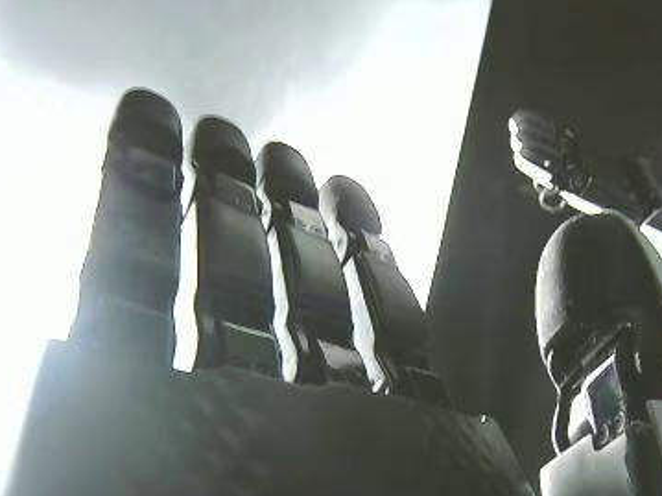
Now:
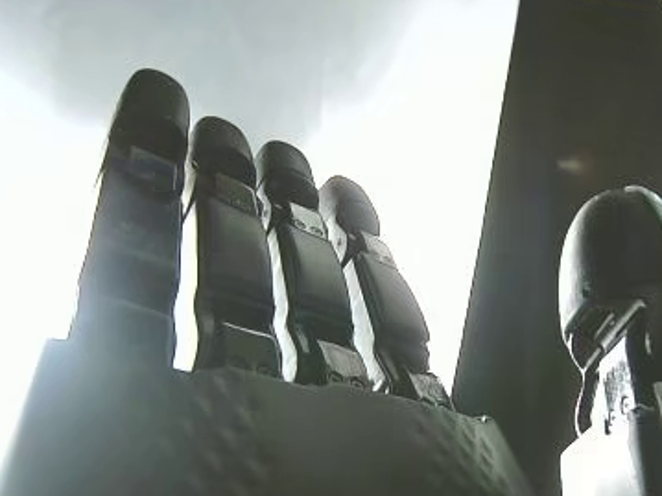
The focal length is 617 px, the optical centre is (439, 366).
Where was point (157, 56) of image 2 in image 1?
[116, 13]
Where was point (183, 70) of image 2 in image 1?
[143, 32]
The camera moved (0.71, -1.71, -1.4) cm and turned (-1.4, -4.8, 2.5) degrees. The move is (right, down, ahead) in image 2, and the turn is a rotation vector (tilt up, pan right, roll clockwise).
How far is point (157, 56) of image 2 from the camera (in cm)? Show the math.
Same point in image 1: (116, 13)
Lens distortion: too large to triangulate
Depth by eye ≈ 40.8 cm
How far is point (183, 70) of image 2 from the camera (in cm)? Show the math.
Same point in image 1: (143, 32)
Lens distortion: too large to triangulate
Depth by eye ≈ 42.6 cm
